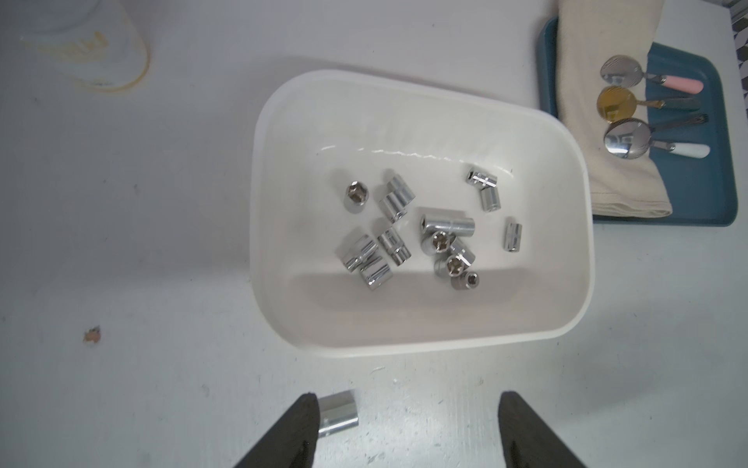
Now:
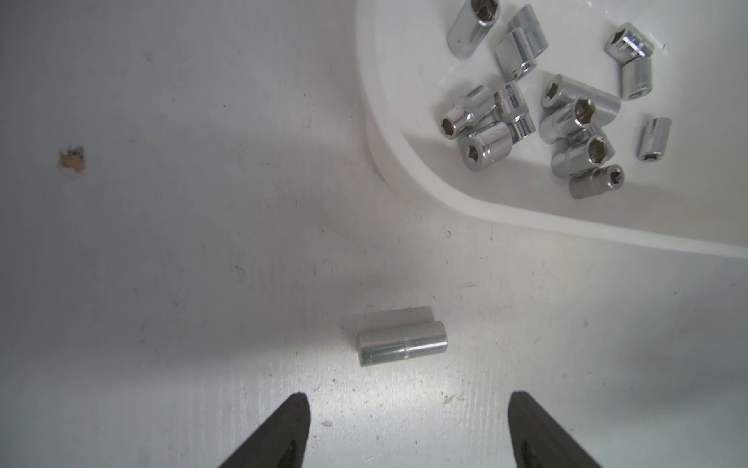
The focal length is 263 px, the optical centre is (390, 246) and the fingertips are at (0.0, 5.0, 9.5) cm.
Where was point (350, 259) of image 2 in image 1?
[285, 366]
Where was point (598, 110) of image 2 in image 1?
[459, 230]
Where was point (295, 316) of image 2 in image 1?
[246, 413]
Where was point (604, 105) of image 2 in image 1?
[462, 227]
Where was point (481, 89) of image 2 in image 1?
[366, 238]
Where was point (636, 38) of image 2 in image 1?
[482, 175]
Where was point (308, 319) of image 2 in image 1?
[256, 413]
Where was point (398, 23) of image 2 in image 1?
[305, 202]
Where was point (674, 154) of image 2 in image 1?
[531, 244]
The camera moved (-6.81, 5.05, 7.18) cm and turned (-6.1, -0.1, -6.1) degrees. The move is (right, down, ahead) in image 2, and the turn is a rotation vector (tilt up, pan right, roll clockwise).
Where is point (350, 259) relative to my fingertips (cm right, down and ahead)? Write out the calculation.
Match in image 1: (285, 366)
Lens distortion: small
With the camera's turn undone = (285, 366) rotated by (6.1, 0.1, 6.1) degrees = (279, 322)
Shift in x = 279 - 350 = -71 px
Pixels from centre = 279 - 390 = -111 px
Depth = (focal length * move right - pixels from centre * move ahead) / shift = (263 * (-6.81) - (-111) * 7.18) / (-71) = (-1791.03 - (-796.98)) / (-71) = -994.05 / (-71) = 14.0 cm
Right of the camera = (x - centre x) * depth / focal length = (350 - 390) * 14.0 / 263 = -2.1 cm
Down from the camera = (y - centre y) * depth / focal length = (259 - 246) * 14.0 / 263 = 0.7 cm
From the fingertips = (right, down, depth) - fingertips = (-2.1, 0.7, 14.0) - (0.0, 5.0, 9.5) = (-2.1, -4.3, 4.5) cm
Between the fingers? no
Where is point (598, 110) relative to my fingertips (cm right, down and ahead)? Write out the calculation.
Match in image 1: (459, 230)
Lens distortion: small
With the camera's turn undone = (459, 230) rotated by (6.1, 0.1, 6.1) degrees = (463, 209)
Shift in x = 463 - 598 = -135 px
Pixels from centre = 463 - 390 = 73 px
Depth = (focal length * move right - pixels from centre * move ahead) / shift = (263 * (-6.81) - 73 * 7.18) / (-135) = (-1791.03 - 524.14) / (-135) = -2315.17 / (-135) = 17.1 cm
Right of the camera ~ 13.5 cm
Down from the camera ~ -8.4 cm
From the fingertips = (right, down, depth) - fingertips = (13.5, -8.4, 17.1) - (0.0, 5.0, 9.5) = (13.5, -13.4, 7.6) cm
Between the fingers? no
